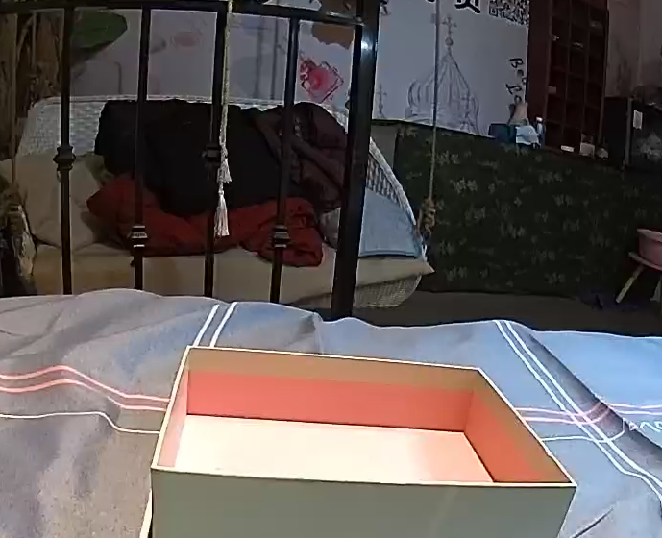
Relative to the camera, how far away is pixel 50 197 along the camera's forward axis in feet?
4.687

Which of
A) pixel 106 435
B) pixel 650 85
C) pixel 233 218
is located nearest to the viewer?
pixel 106 435

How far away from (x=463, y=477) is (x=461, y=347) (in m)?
0.213

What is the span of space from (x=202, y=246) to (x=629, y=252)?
2.475 metres

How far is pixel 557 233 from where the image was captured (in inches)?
110.51

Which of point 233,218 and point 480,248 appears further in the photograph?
point 480,248

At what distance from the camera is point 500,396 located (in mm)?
351

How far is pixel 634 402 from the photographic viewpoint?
46.5 centimetres

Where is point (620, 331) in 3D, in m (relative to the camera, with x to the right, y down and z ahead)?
(1.324, 0.223, 2.466)

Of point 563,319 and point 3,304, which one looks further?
point 563,319

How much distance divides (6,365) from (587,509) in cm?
40.3

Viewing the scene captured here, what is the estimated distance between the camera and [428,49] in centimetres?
283.1

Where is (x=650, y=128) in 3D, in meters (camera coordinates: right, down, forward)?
(1.866, -0.906, 3.043)

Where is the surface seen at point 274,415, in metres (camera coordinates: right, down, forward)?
(-0.037, 0.096, 0.381)

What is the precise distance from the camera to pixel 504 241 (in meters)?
2.710

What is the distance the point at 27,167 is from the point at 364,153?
975 mm

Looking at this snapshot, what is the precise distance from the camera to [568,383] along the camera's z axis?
500 millimetres

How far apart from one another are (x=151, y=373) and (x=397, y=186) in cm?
152.5

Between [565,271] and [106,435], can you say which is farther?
[565,271]

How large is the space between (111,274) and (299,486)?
1.197 m

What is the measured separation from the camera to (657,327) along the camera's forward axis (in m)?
2.629

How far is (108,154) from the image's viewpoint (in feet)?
5.185

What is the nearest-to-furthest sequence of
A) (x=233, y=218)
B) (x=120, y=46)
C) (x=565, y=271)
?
(x=233, y=218)
(x=120, y=46)
(x=565, y=271)
